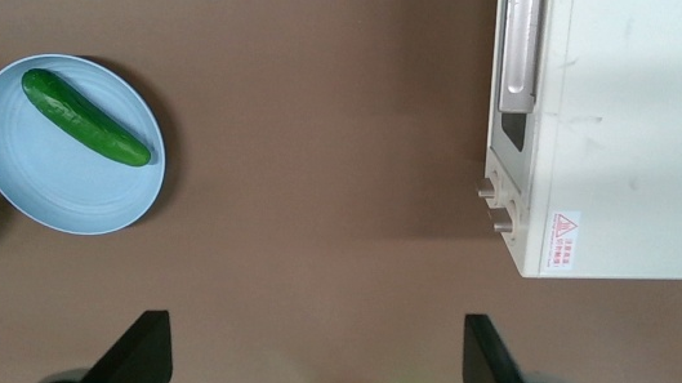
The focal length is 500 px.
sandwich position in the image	Not in the image.
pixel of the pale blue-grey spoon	Not in this picture.
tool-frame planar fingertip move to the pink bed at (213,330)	No pink bed in this image.
pixel of the oven	(662,53)
small white sticker position in the image	(566,227)
